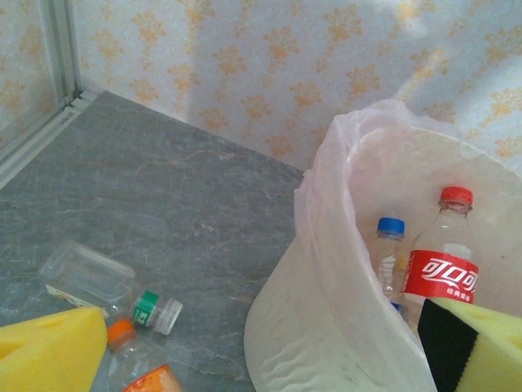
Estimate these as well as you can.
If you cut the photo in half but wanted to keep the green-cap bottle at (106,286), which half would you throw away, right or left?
right
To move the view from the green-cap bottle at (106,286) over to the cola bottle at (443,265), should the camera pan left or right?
right
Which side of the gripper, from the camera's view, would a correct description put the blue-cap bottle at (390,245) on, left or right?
right
